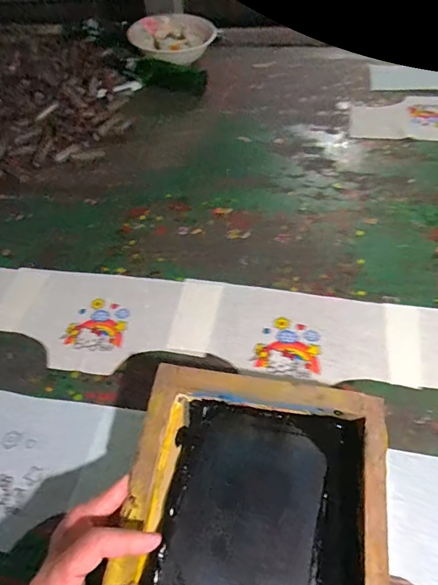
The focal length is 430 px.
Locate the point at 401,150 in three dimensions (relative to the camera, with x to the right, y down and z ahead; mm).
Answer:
(317, -246, 744)

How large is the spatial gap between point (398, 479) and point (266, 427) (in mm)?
138

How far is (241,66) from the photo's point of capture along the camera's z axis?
961 mm

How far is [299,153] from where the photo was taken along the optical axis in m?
0.756

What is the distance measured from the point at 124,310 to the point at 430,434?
39.2 cm

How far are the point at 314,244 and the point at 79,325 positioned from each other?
0.351m

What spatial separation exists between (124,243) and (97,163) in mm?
214

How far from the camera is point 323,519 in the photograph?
397 millimetres

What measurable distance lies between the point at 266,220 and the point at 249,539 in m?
0.438

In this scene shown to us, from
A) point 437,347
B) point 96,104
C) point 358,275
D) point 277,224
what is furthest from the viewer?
point 96,104

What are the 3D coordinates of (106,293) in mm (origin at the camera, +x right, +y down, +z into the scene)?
(-156, 1, 595)

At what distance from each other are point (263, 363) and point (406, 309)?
19.5 cm

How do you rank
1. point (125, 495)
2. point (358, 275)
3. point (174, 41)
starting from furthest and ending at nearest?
point (174, 41), point (358, 275), point (125, 495)

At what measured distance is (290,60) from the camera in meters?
0.983

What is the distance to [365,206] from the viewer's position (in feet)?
2.173

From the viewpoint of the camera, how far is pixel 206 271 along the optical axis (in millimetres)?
604

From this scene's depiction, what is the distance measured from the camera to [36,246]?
2.212ft

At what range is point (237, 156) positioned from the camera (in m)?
0.754

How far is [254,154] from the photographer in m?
0.756

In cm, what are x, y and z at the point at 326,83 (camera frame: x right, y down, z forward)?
(22.7, -44.1, 90.8)

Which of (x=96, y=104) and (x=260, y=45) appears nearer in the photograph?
(x=96, y=104)

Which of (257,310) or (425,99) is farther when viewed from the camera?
(425,99)

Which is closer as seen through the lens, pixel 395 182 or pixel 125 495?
pixel 125 495
